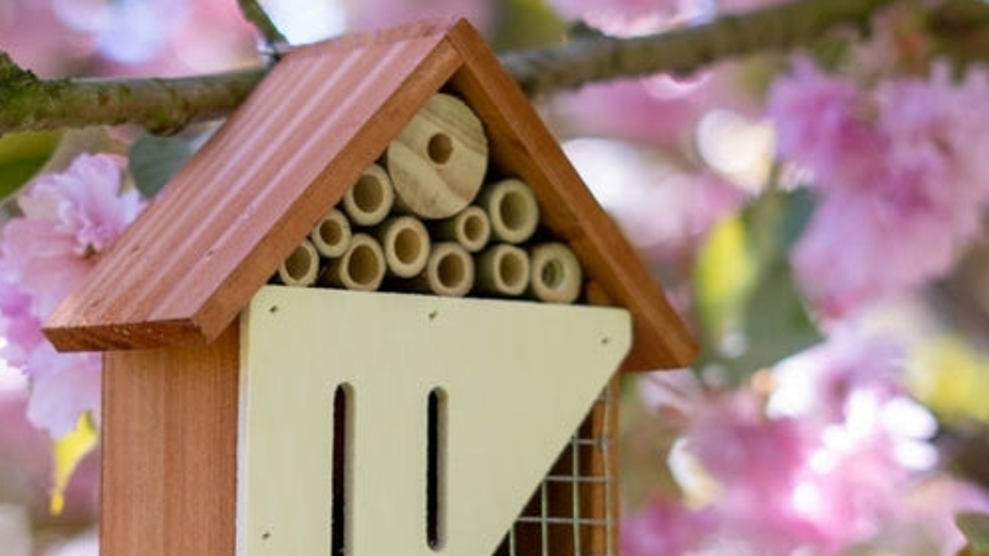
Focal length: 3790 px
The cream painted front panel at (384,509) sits 94.4 cm from the camera.
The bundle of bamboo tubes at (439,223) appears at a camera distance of 96.4 cm.
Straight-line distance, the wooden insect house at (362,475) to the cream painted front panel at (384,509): 1.1 cm.
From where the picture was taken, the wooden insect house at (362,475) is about 93.9 cm away.
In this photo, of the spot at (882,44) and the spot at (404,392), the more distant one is the spot at (882,44).
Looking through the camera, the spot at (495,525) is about 96.8 cm away.
